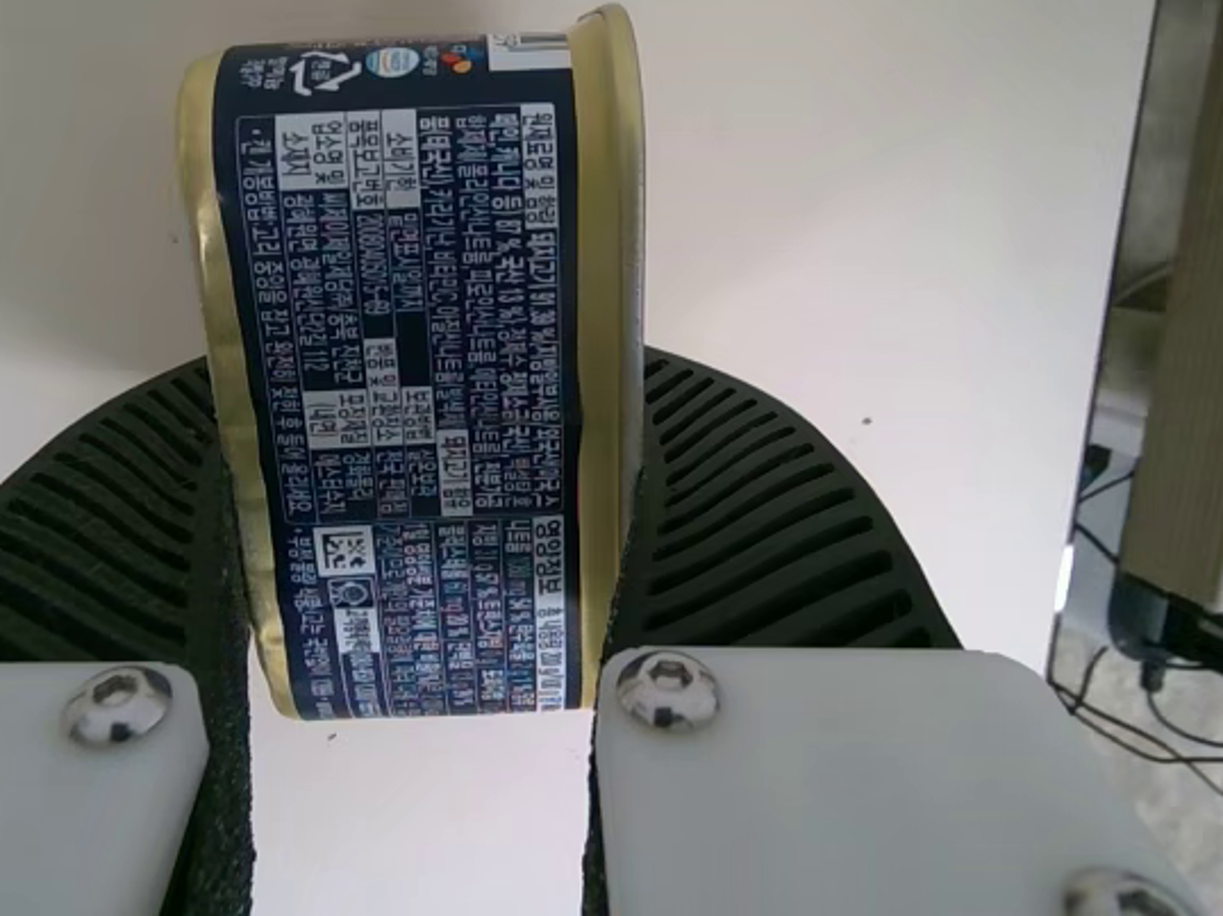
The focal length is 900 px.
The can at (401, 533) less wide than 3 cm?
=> No.
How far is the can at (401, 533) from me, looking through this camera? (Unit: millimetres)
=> Close to 101 mm.
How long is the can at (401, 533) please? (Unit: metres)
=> It's about 0.079 m long.
